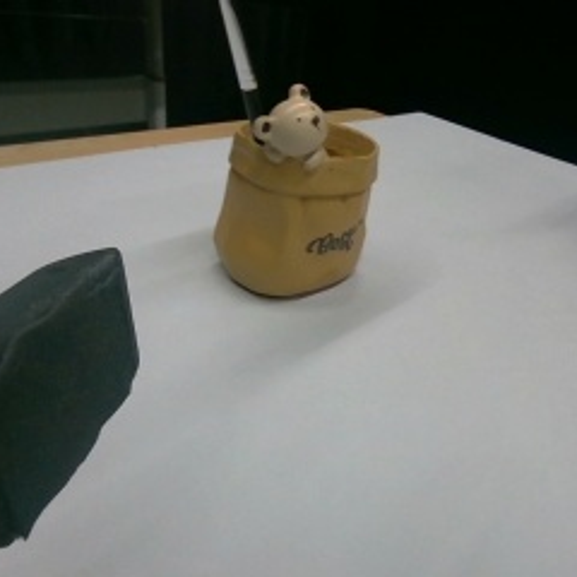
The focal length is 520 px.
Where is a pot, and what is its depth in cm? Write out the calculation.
Position in the image: (296, 217)
Endpoints: (225, 196), (367, 220)
Span in pixels = sqrt((367 - 225)^2 + (220 - 196)^2) = 144 px
Actual span ≈ 7.6 cm
Distance from the camera = focal length * actual span / span in pixels = 520 * 7.6 / 144 = 27.4 cm
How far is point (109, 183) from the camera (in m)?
0.372
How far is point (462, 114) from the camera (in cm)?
118.1
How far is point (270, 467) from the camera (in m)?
0.189
